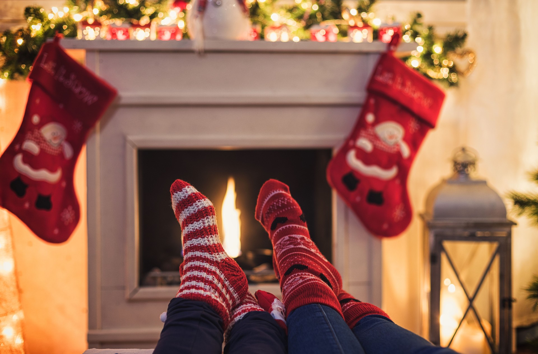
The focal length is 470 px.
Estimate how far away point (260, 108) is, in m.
1.043
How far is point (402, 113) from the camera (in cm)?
105.6
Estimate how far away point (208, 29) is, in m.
1.011
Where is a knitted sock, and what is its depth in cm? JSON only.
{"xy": [205, 255], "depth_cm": 77.6}
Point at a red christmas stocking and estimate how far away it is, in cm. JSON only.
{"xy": [385, 146], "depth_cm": 104.8}
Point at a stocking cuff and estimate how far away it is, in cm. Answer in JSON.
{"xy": [407, 88], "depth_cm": 104.7}
